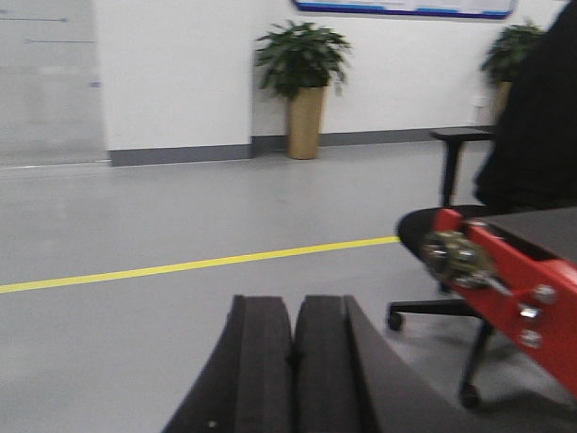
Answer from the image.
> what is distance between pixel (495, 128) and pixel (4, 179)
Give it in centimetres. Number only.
271.4
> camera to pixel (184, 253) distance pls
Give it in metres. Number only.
2.044
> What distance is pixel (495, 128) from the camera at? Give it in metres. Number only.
1.516
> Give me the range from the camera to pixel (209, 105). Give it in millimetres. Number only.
3205
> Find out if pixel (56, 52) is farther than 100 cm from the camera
Yes
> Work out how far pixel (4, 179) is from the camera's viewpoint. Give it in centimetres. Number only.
282.0
